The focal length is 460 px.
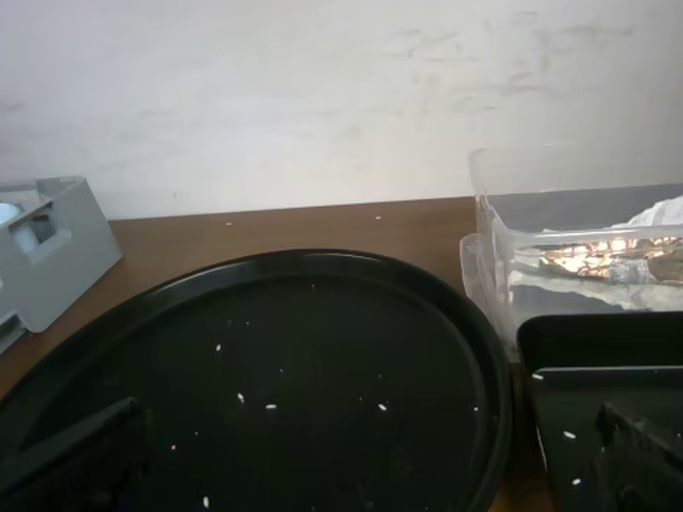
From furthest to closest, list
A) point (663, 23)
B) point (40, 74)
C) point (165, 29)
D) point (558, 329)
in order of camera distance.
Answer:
point (40, 74) → point (165, 29) → point (663, 23) → point (558, 329)

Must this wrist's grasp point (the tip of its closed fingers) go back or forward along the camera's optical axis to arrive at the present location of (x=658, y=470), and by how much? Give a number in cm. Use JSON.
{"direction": "back", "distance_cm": 2.4}

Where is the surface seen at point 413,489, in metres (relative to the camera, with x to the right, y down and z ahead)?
(0.040, 0.130, 0.253)

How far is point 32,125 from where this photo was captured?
641mm

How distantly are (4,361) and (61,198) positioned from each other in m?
0.171

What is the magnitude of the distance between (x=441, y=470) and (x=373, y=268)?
21.5 cm

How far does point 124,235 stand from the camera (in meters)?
0.642

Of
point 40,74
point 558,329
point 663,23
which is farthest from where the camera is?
point 40,74

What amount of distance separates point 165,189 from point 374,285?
377mm

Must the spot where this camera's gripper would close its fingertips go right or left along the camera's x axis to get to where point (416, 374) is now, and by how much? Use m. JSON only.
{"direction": "right", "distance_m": 0.049}

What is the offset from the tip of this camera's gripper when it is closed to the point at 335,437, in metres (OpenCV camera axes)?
(-0.009, 0.081, 0.199)

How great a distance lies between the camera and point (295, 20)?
0.530 metres

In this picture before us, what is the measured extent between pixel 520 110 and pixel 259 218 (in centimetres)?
35.9

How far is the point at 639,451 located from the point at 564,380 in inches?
10.22

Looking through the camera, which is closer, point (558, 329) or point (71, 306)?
point (558, 329)

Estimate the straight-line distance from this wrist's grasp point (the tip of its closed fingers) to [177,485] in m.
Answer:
0.236

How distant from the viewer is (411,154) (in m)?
0.587

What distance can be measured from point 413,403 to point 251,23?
0.461 m

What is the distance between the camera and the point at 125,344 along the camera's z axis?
41.7 centimetres

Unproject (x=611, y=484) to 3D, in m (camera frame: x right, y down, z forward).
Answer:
(0.052, 0.044, 0.085)

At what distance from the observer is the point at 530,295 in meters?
0.306

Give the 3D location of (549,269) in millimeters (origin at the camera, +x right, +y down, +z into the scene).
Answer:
(137, 9, 295)

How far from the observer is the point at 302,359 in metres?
0.362

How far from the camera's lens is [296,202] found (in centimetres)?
64.3

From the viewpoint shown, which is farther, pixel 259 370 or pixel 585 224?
pixel 585 224

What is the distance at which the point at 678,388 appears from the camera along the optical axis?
287 millimetres

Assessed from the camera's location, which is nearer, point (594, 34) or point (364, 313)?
point (364, 313)
